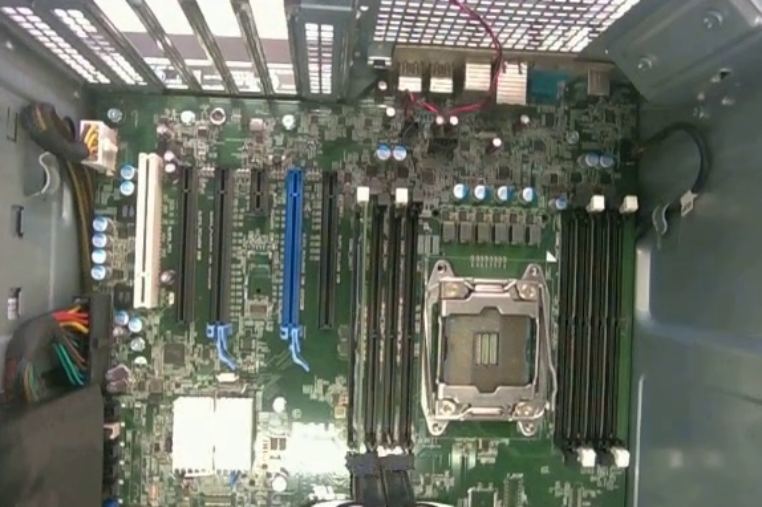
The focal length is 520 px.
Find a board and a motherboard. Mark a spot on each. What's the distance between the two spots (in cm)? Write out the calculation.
Board: pixel (483, 469), depth ≈ 31.5 cm
Motherboard: pixel (369, 276), depth ≈ 31.0 cm
Offset across the image ≈ 13.6 cm
Depth offset = 31.5 - 31.0 = 0.5 cm
Straight-line distance = sqrt(offset across the image^2 + depth offset^2) = sqrt(13.6^2 + 0.5^2) = 13.6 cm
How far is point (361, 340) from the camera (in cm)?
31.0
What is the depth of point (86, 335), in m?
0.28
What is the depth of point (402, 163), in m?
0.31
